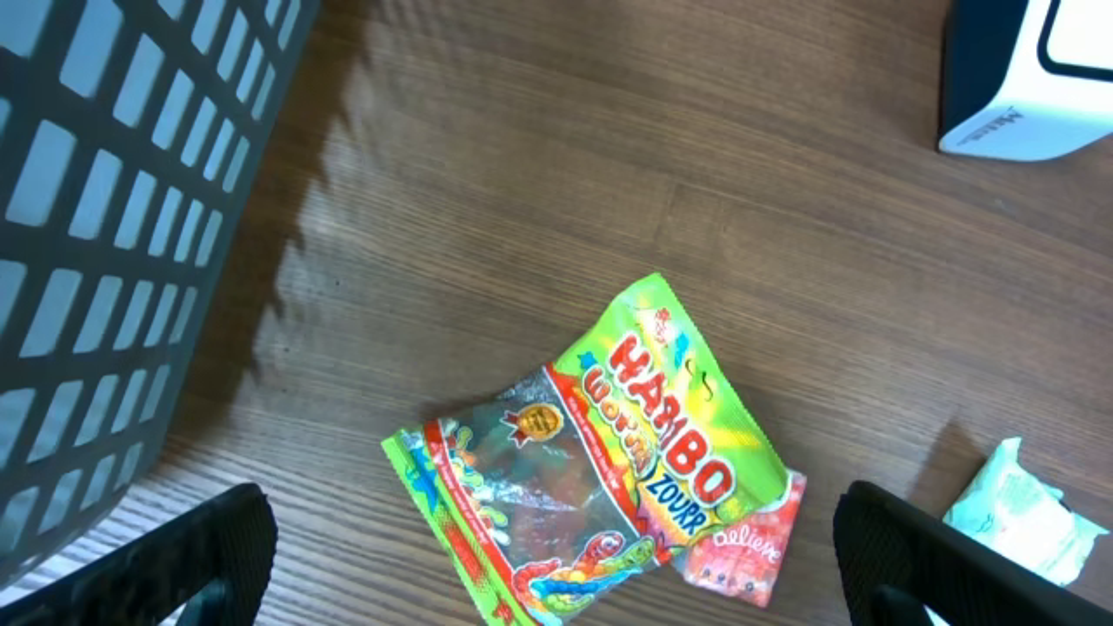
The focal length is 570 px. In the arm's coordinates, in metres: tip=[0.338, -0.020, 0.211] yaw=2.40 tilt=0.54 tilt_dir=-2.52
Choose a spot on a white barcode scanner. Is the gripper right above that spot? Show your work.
White barcode scanner: at (1030, 46)
Where the gripper would land: (509, 406)
Error right in the image ≈ 0.269 m
Error up in the image ≈ 0.190 m
Image right, in the arm's axes = (cos(yaw), sin(yaw)) = (cos(2.40), sin(2.40)) = (-0.737, 0.675)
Image up, in the arm's axes = (-sin(yaw), cos(yaw)) = (-0.675, -0.737)
Move = error right · image right + error up · image up = 0.269 · (-0.737, 0.675) + 0.190 · (-0.675, -0.737) = (-0.327, 0.042) m
Goal = tip + move = (0.338, -0.020) + (-0.327, 0.042) = (0.011, 0.022) m
Length of the move = √((-0.327)² + 0.042²) = 0.330 m
Lined up (within 0.02 m)? 0.330 ≥ 0.02, so no
